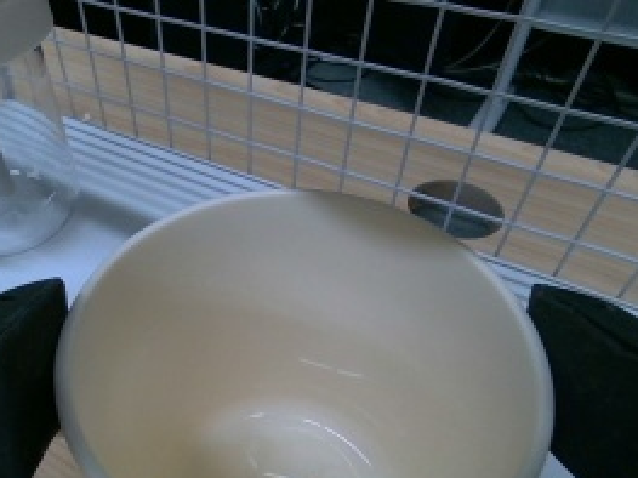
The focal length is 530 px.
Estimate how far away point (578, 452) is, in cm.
8.1
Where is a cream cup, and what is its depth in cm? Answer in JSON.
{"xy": [306, 389], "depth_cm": 14.5}
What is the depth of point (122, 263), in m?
0.101
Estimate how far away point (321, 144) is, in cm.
31.7
